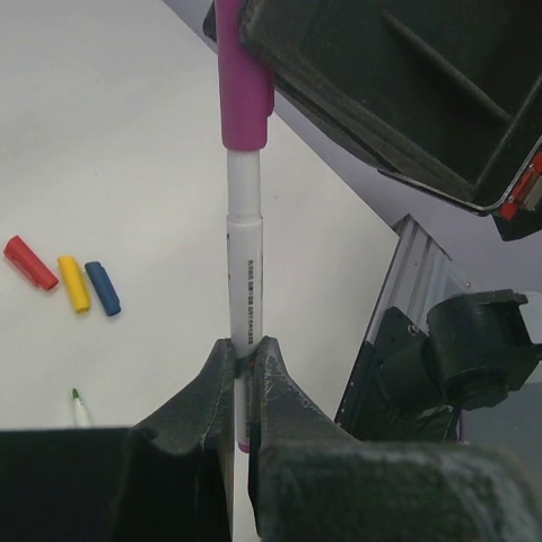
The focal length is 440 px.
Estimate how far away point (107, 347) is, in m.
0.31
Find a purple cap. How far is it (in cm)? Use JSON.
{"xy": [242, 80], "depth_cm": 9.6}
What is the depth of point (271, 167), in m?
0.53
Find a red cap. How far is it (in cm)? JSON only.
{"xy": [28, 262], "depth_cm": 29.4}
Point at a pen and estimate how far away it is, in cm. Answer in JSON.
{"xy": [242, 271], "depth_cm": 12.0}
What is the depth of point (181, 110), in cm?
47.8
